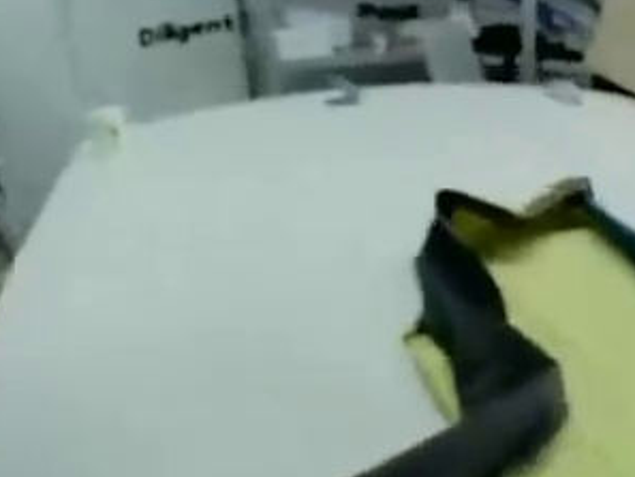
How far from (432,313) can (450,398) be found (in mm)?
69

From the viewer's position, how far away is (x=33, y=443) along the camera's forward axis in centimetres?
22.4

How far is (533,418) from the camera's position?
0.627 ft

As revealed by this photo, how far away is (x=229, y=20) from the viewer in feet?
7.789

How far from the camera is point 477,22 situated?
280.9cm

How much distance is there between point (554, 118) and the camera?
0.845 metres

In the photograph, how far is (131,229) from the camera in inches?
18.37

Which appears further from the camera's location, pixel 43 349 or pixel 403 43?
pixel 403 43

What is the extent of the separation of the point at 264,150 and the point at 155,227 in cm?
24.6

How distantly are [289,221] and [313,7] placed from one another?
2.454m

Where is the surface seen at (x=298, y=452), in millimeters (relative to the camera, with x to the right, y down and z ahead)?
(-9, 112, 222)

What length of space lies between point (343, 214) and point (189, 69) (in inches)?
90.74

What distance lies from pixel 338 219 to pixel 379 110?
1.555 ft

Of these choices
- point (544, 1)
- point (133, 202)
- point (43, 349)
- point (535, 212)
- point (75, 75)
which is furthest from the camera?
point (544, 1)

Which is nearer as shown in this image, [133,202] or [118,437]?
[118,437]

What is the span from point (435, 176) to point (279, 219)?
206mm

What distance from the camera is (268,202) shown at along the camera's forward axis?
1.624ft

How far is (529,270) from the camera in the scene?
35.4 cm

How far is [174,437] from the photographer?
0.232 metres

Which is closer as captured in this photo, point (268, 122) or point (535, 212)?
point (535, 212)

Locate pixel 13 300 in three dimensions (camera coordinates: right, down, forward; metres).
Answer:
(-0.290, 0.048, 0.367)

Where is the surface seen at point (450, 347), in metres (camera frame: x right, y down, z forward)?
(0.083, 0.064, 0.268)

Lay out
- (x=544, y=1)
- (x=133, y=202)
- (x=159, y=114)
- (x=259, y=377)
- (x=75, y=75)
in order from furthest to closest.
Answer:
(x=544, y=1), (x=159, y=114), (x=75, y=75), (x=133, y=202), (x=259, y=377)
